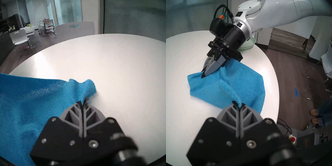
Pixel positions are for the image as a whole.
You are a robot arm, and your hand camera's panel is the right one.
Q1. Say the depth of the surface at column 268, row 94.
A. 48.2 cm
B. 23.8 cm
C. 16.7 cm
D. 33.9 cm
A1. B. 23.8 cm

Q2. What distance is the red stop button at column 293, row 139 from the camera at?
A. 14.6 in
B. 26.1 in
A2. B. 26.1 in

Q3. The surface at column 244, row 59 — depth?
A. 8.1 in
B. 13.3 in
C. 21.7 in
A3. B. 13.3 in

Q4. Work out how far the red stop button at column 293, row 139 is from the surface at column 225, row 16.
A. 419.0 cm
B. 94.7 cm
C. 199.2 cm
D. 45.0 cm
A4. B. 94.7 cm

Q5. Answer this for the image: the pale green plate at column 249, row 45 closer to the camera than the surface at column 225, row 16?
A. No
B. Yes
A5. A. No

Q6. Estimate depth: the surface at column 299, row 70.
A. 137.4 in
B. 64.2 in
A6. B. 64.2 in

